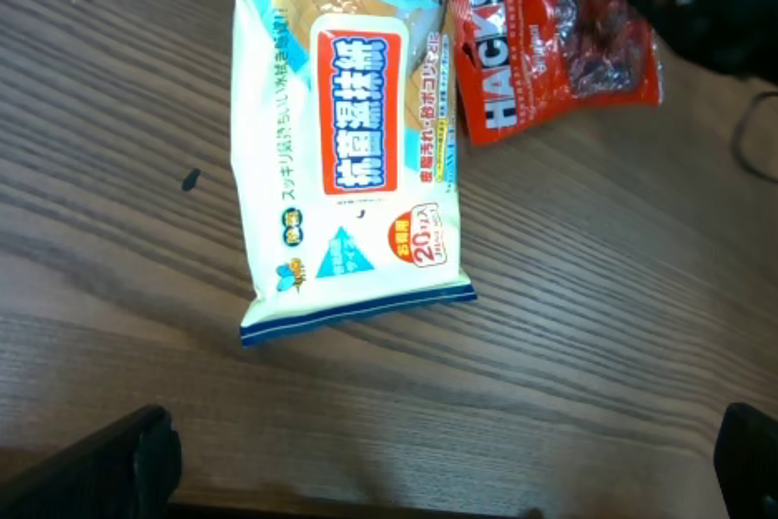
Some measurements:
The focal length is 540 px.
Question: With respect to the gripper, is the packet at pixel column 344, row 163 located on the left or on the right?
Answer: Left

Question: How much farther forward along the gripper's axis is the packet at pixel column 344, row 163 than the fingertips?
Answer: ~20.1 cm

